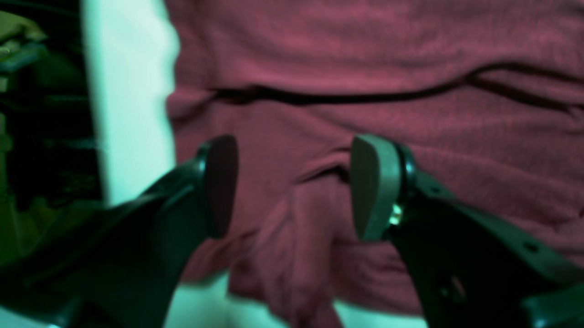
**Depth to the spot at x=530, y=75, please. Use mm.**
about 174 mm

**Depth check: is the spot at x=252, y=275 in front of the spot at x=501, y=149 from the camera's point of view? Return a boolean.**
false

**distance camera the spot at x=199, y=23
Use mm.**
about 206 mm

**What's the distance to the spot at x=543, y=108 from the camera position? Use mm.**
about 177 mm

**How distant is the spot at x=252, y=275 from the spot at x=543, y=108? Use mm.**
about 263 mm

